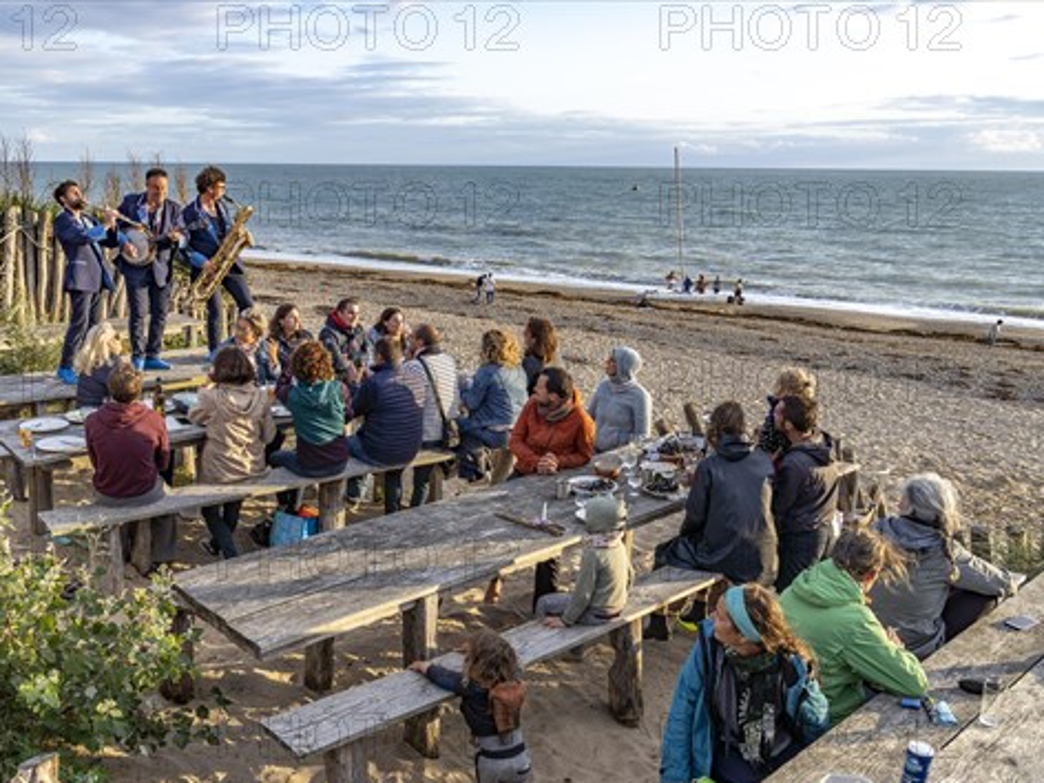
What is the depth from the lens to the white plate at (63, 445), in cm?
673.0
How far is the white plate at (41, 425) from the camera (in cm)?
706.2
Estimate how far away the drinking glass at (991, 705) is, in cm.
365.6
